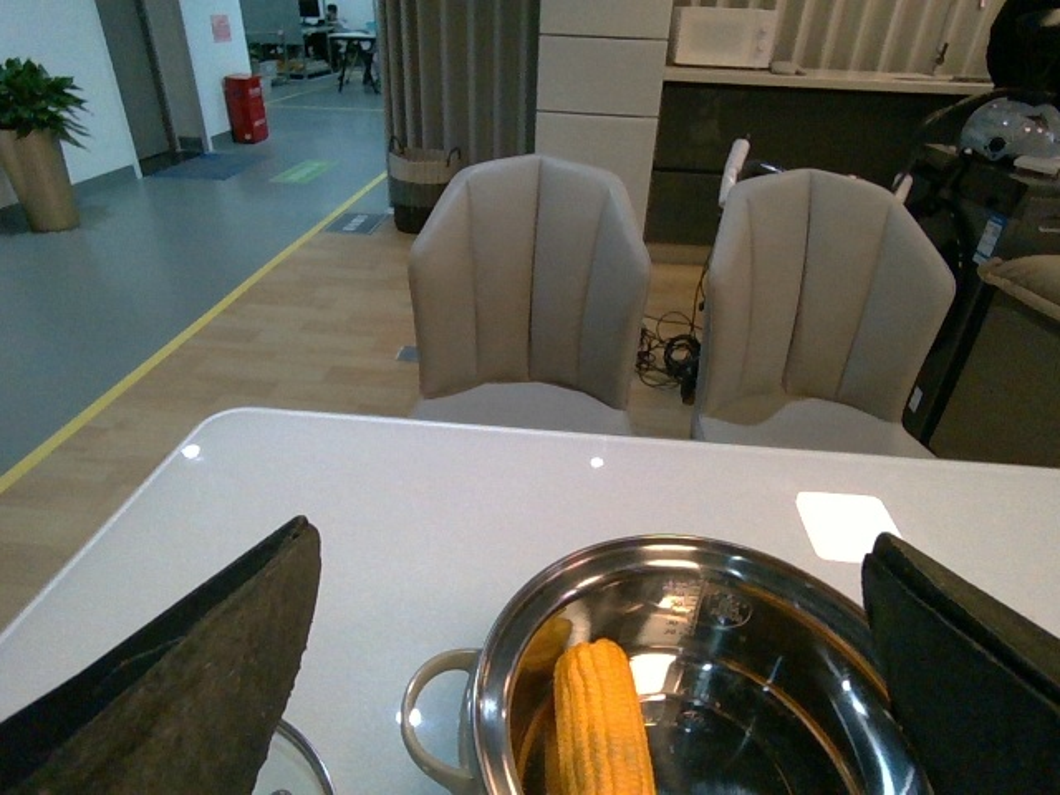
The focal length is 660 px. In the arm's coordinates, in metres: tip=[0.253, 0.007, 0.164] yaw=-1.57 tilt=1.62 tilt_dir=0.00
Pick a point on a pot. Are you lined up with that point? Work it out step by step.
Pot: pixel (696, 572)
Where the gripper would land if lowered straight down: below the picture
Offset right in the picture ~ 0.103 m
Offset up in the picture ~ 0.234 m
Picture right, in the arm's axes = (cos(yaw), sin(yaw)) = (cos(-1.57), sin(-1.57)) = (0.001, -1.000)
Picture up, in the arm's axes = (-sin(yaw), cos(yaw)) = (1.000, 0.001)
Move = offset right * picture right + offset up * picture up = 0.103 * (0.001, -1.000) + 0.234 * (1.000, 0.001) = (0.234, -0.103) m
Target = tip + move = (0.253, 0.007) + (0.234, -0.103) = (0.487, -0.096) m
Length of the move = sqrt(0.234**2 + (-0.103)**2) = 0.256 m
Lined up (within 0.02 m)? 0.256 >= 0.02, so no
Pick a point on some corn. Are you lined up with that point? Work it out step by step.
Corn: pixel (598, 731)
Where the gripper would land if lowered straight down: below the picture
Offset right in the picture ~ 0.036 m
Offset up in the picture ~ 0.149 m
Picture right, in the arm's axes = (cos(yaw), sin(yaw)) = (cos(-1.57), sin(-1.57)) = (0.001, -1.000)
Picture up, in the arm's axes = (-sin(yaw), cos(yaw)) = (1.000, 0.001)
Move = offset right * picture right + offset up * picture up = 0.036 * (0.001, -1.000) + 0.149 * (1.000, 0.001) = (0.149, -0.036) m
Target = tip + move = (0.253, 0.007) + (0.149, -0.036) = (0.402, -0.029) m
Length of the move = sqrt(0.149**2 + (-0.036)**2) = 0.153 m
Lined up (within 0.02 m)? 0.153 >= 0.02, so no
